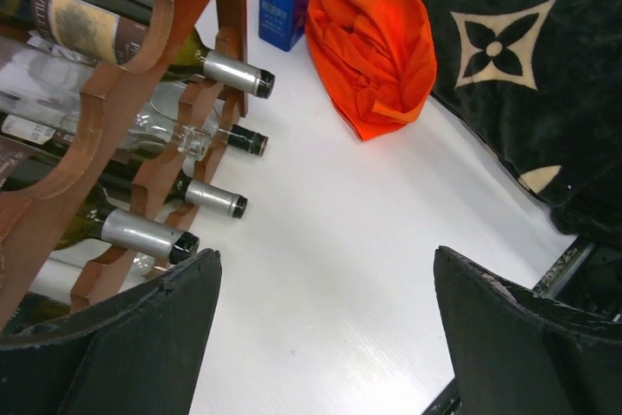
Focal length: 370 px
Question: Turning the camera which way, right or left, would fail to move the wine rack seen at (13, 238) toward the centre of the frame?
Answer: right

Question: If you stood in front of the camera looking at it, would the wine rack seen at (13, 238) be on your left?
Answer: no

